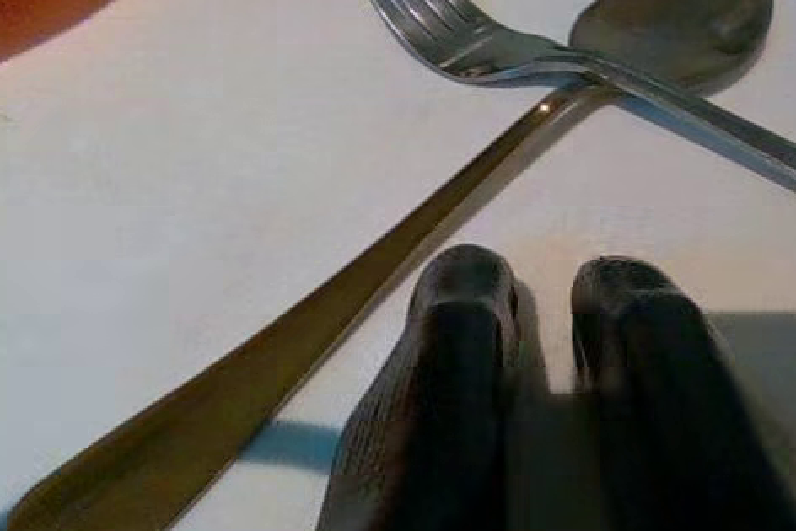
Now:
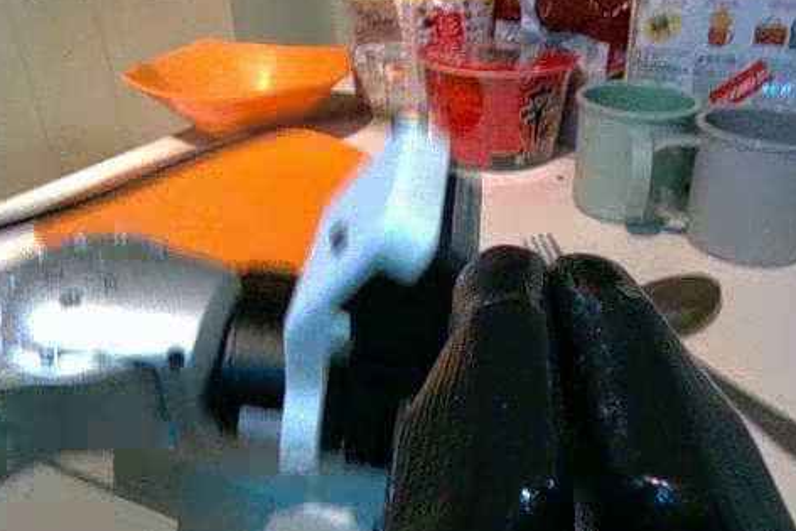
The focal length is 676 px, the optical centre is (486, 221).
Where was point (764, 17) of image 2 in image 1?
out of view
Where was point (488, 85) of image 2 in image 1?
out of view
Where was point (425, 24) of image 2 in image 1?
out of view
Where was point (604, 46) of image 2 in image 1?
out of view
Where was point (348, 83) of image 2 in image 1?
out of view
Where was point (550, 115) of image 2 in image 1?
out of view
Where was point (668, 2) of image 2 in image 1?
out of view
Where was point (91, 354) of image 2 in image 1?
out of view
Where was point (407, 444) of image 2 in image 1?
on the gripper
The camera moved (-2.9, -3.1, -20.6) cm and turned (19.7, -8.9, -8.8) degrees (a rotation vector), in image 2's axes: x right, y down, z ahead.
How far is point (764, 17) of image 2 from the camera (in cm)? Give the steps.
In image 1: out of view, so can't triangulate
Depth ≈ 43.6 cm
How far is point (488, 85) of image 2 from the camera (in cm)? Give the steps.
In image 1: out of view, so can't triangulate
Depth ≈ 51.1 cm
